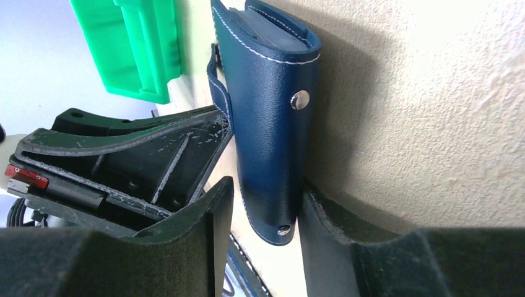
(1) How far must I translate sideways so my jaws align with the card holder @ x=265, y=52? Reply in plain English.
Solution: From here, 1 millimeter right.
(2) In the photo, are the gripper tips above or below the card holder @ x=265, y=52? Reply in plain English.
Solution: The gripper tips appear below the card holder @ x=265, y=52 in the photo.
